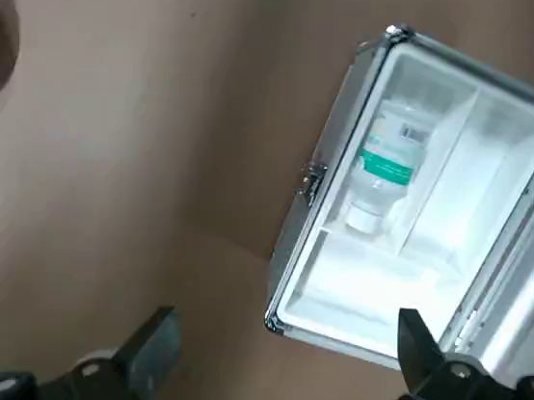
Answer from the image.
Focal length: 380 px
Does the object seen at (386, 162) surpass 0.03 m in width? yes
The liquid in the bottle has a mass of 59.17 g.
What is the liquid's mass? 59.17 g
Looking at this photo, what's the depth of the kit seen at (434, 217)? about 0.326 m
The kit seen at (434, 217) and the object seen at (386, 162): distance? about 0.092 m
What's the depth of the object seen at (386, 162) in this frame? about 0.266 m
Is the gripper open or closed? The gripper is open.
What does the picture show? An open silver-edged case with a white divided interior holds a clear bottle with a white and green label, on a plain brownish surface with two black gripper fingers at the bottom edge.
